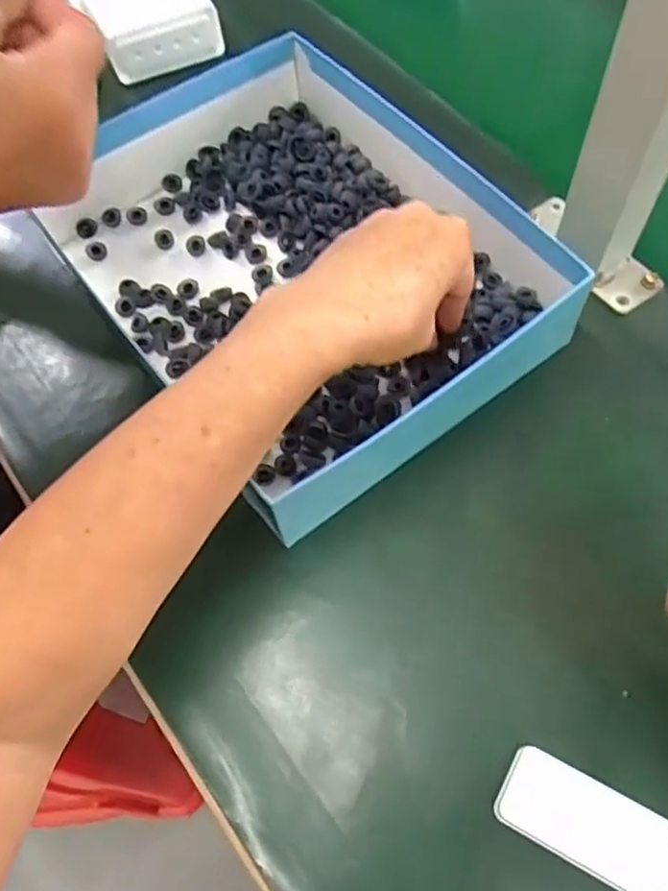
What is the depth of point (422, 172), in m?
0.388
